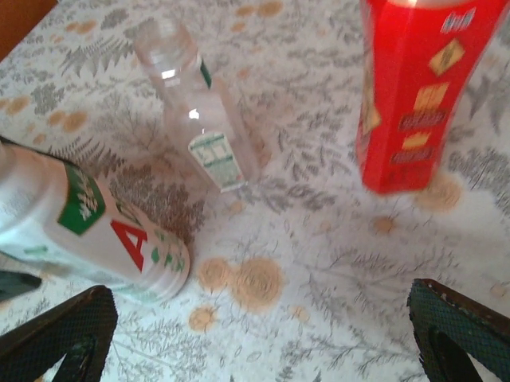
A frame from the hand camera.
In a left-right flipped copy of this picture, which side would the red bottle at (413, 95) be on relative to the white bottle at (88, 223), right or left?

Left.

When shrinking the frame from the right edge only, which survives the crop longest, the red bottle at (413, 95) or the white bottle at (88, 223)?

The white bottle.

